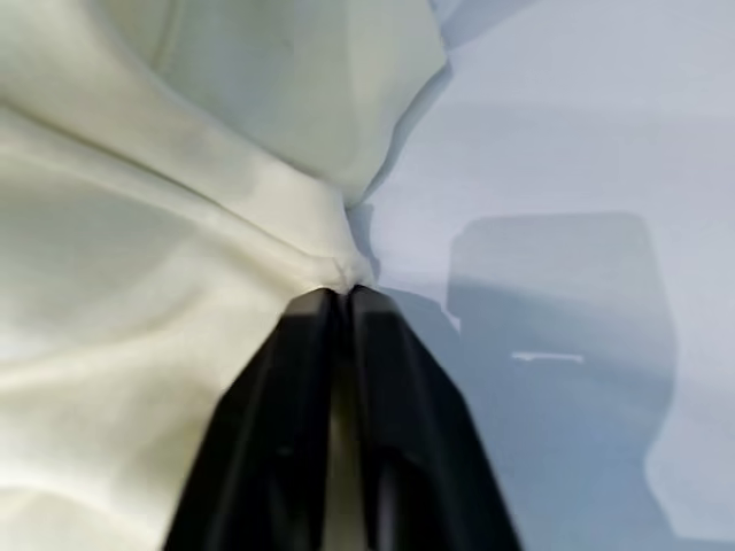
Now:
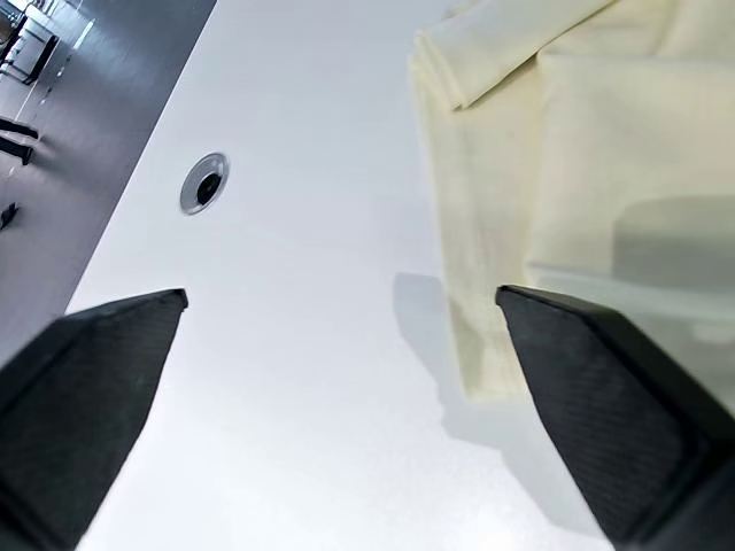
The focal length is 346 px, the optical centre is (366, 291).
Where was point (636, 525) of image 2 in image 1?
on the gripper
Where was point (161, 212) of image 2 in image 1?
out of view
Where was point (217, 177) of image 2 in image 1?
out of view
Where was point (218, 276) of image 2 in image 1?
out of view
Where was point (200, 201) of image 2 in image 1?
out of view
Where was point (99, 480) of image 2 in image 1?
on the gripper
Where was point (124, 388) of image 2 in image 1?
on the gripper
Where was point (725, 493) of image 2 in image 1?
on the gripper
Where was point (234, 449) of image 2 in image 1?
out of view
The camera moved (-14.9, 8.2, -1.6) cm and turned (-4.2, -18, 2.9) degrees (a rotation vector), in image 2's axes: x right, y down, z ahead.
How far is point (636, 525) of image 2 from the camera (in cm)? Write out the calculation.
In image 1: it moves with the camera, so can't triangulate
Depth ≈ 5.2 cm
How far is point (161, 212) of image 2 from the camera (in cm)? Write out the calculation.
In image 1: out of view, so can't triangulate
Depth ≈ 35.5 cm
